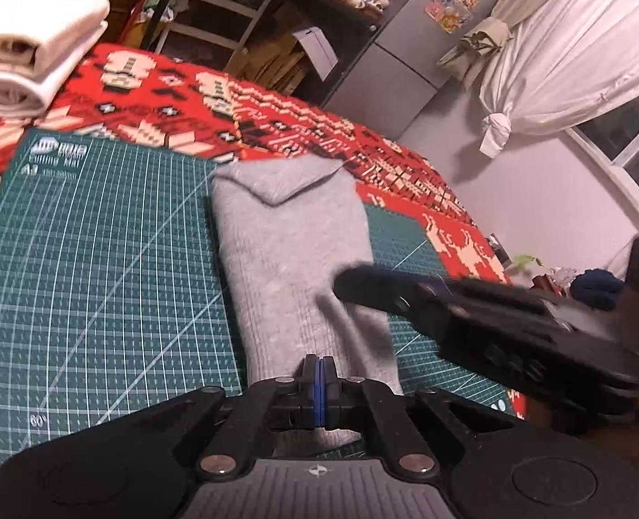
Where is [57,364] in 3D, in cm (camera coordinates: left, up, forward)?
(12.3, -4.6, 11.7)

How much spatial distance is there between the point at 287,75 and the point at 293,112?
1243mm

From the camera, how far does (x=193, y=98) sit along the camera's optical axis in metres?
0.347

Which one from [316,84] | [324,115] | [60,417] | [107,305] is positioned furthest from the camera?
[316,84]

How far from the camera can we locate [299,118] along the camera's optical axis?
1.543ft

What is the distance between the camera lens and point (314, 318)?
0.187m

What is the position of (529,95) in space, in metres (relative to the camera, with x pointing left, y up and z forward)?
(-0.902, 0.734, 1.132)

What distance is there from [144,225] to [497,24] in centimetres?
174.9

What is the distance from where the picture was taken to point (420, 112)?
1.745m

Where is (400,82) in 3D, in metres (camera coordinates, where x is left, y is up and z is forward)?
(-0.414, 0.923, 1.542)

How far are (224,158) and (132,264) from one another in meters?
0.159

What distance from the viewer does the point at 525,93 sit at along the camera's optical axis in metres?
1.144

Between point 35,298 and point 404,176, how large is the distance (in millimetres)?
538

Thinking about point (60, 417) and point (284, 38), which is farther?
point (284, 38)

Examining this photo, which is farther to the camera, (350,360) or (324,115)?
(324,115)

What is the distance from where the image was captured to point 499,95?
1.272 metres

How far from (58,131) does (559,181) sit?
5.031ft

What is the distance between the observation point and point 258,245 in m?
0.201

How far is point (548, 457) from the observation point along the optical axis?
52 millimetres

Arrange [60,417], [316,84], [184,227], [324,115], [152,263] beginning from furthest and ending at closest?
[316,84]
[324,115]
[184,227]
[152,263]
[60,417]

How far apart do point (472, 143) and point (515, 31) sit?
68.0cm

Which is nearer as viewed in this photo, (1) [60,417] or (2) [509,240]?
(1) [60,417]

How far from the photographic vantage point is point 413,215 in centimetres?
45.7
